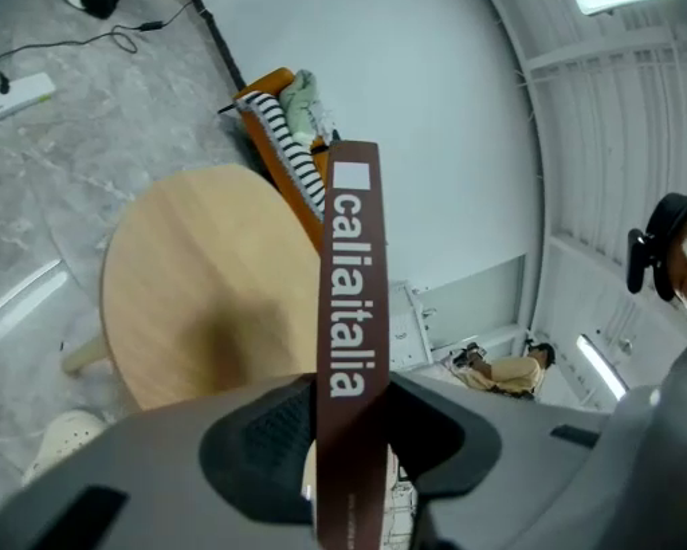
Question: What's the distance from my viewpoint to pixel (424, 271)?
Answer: 191 centimeters

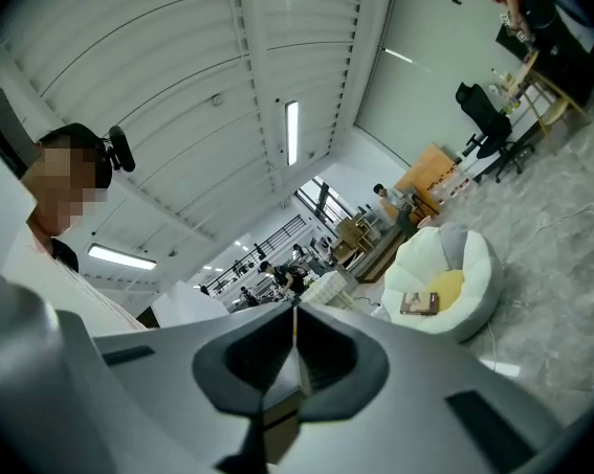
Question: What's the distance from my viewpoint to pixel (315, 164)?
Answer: 319 centimeters

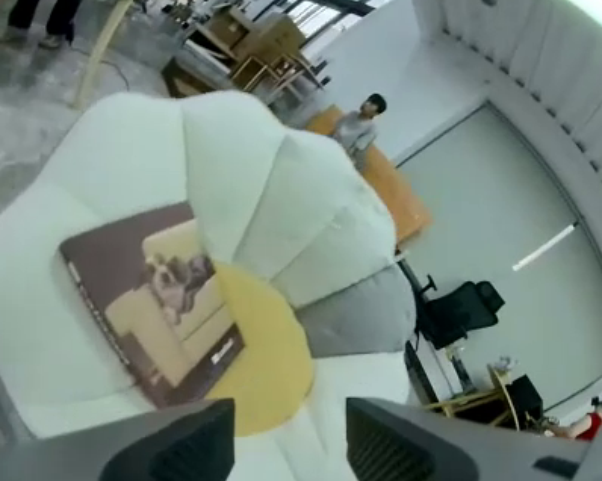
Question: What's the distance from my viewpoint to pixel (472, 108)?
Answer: 187 centimeters

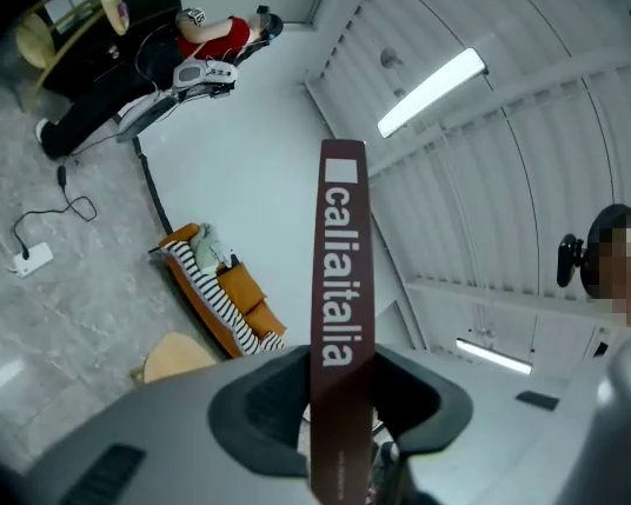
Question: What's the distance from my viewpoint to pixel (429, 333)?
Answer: 256 centimeters

